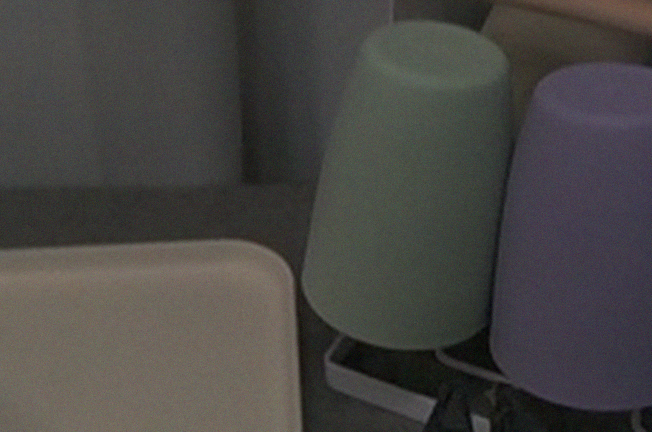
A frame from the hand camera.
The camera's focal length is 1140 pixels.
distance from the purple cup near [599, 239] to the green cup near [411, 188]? 67 millimetres.
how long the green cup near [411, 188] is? 123 millimetres.
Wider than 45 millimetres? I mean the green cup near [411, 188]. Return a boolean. True
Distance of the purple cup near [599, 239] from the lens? 366 millimetres.
